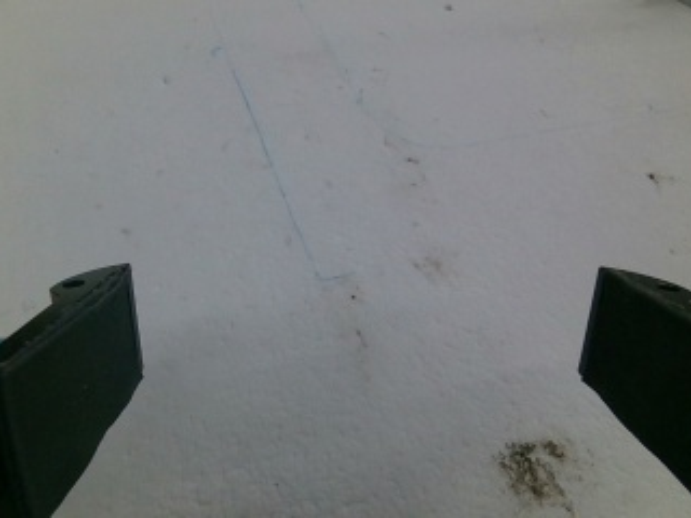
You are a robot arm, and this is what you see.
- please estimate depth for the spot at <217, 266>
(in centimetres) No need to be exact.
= 16
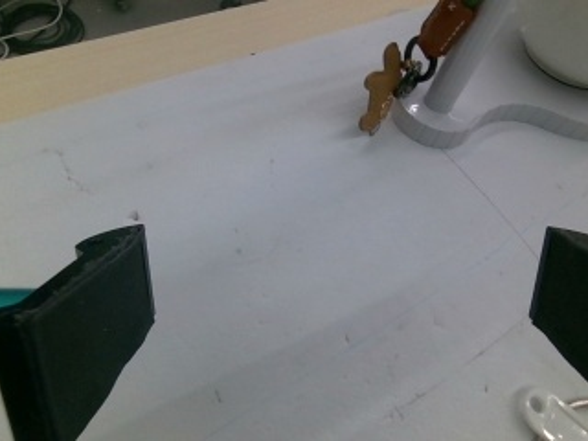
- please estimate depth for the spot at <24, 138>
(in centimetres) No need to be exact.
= 23
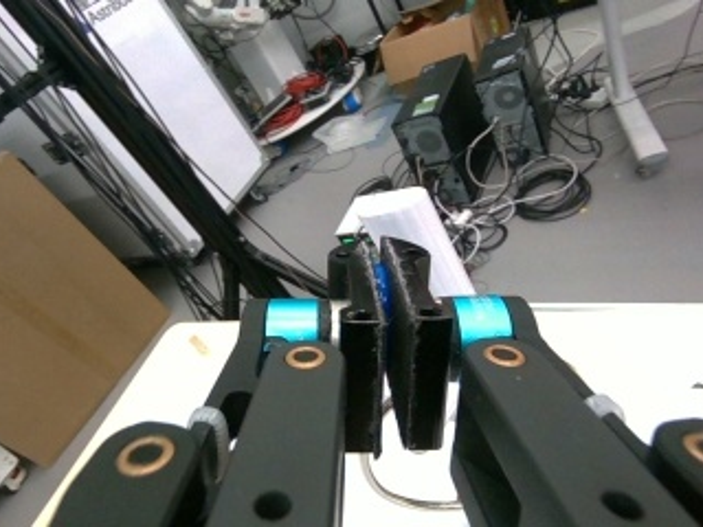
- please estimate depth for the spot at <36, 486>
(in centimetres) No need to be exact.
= 165
